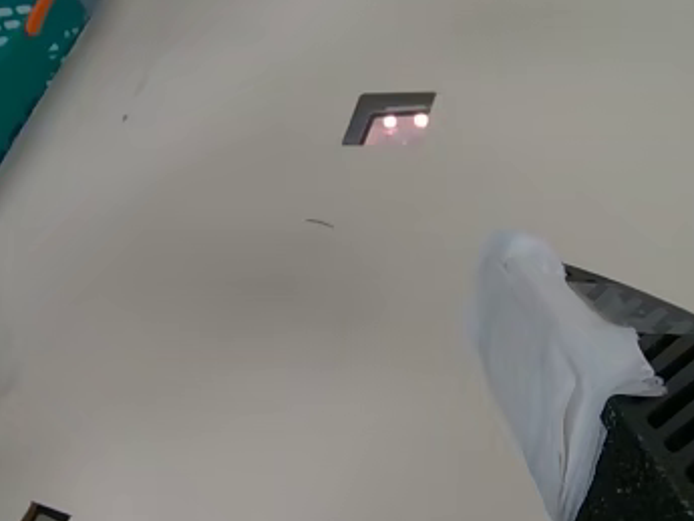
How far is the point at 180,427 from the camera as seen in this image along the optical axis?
0.511 metres

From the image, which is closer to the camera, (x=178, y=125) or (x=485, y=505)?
(x=485, y=505)

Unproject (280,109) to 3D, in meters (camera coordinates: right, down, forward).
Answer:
(-0.055, -0.122, 0.642)

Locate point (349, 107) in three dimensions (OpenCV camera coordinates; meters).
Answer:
(0.001, -0.117, 0.616)

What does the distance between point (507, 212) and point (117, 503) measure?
1.029ft

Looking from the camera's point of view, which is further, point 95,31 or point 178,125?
point 95,31

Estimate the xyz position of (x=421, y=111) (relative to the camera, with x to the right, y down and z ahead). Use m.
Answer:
(0.053, -0.108, 0.587)

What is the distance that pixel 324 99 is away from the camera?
2.065ft

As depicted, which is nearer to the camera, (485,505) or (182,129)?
(485,505)

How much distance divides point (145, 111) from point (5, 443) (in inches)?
12.35

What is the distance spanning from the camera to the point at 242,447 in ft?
1.601

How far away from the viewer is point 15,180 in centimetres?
72.2

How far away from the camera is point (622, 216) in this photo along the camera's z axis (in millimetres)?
487

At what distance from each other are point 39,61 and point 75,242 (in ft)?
0.770

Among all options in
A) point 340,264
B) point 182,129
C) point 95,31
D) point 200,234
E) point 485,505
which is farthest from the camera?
point 95,31

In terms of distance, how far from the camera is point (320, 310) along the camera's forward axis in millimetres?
524

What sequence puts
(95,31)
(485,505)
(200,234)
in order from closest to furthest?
(485,505)
(200,234)
(95,31)

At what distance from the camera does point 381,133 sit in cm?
59.0

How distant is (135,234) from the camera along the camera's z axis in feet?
2.049

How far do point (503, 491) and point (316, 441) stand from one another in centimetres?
11.5

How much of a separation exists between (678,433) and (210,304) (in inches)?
19.51

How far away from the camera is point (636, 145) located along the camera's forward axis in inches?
20.06

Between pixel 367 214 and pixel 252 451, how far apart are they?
7.11 inches
